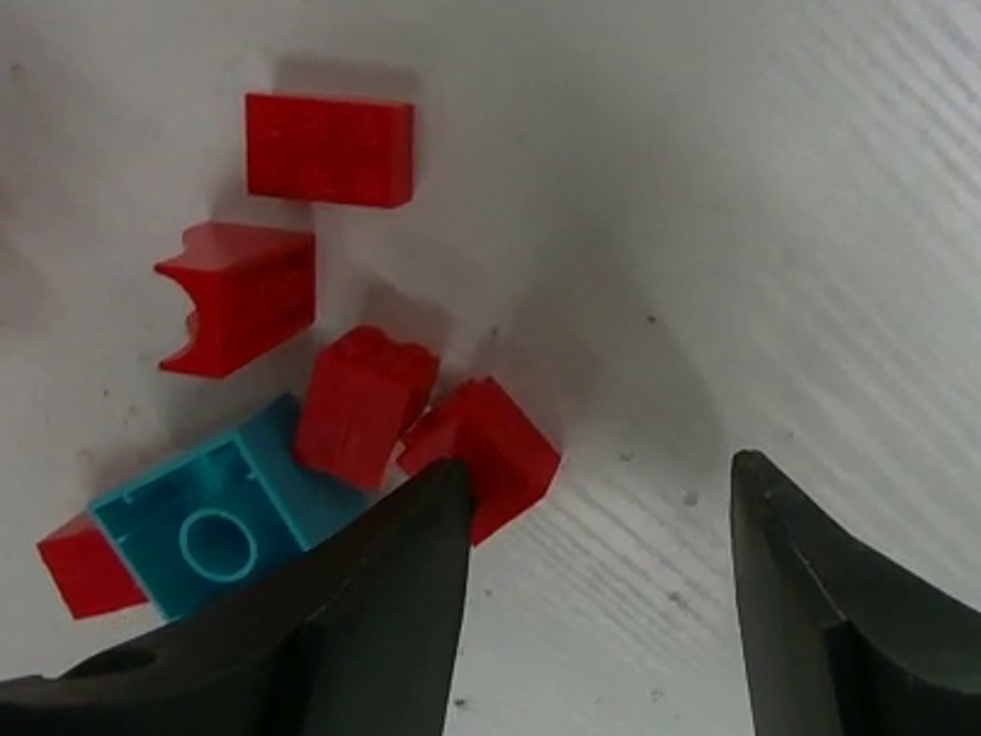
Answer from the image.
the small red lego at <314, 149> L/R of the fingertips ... left
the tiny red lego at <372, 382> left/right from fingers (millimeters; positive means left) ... +35
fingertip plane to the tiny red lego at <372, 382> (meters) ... 0.012
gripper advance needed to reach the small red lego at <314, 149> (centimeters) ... 3.7
